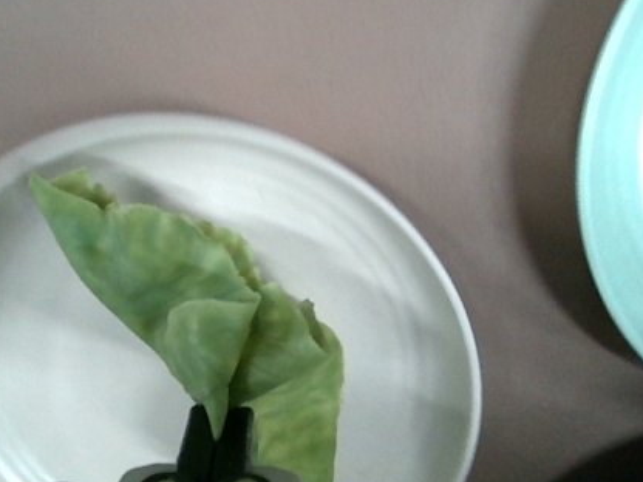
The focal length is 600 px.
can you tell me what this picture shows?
a dark gripper is at a crinkly green leaf-like item over a white plate, with part of a turquoise dish off to the side on a brownish-grey surface.
How far from the camera would you say the lettuce at [200, 320] is, in mm?
150
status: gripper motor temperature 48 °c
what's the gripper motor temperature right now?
the gripper motor is at 48 °c.
Let me check the distance from the lettuce at [200, 320] to the point at [102, 20]. In mm, please.
102
Can you tell how far the beige plate at [6, 366] is from the camera, in mm?
206
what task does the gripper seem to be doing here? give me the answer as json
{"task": "picking up or placing a green leafy item on a plate"}
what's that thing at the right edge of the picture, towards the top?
it's part of a round, light turquoise dish, mostly cut off by the edge.
